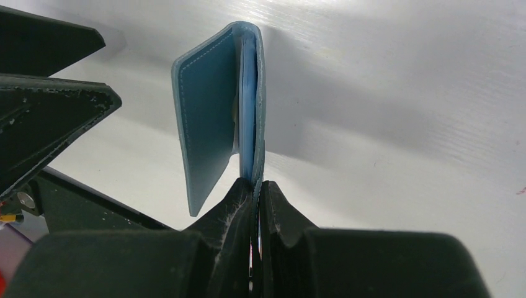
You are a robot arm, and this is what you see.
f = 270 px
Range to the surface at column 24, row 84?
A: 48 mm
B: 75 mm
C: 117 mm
C: 117 mm
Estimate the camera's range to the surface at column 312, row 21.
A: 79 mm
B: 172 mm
B: 172 mm
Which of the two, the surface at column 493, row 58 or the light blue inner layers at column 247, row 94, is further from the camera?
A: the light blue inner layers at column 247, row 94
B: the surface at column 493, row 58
B: the surface at column 493, row 58
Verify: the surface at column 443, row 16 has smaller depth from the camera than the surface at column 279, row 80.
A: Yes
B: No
A: Yes
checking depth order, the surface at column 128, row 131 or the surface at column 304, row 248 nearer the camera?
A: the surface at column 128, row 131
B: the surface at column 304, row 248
B: the surface at column 304, row 248
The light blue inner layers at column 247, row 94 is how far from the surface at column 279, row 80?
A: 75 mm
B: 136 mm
A: 75 mm
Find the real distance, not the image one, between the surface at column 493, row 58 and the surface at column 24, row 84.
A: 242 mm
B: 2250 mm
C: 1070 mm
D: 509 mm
A: 242 mm
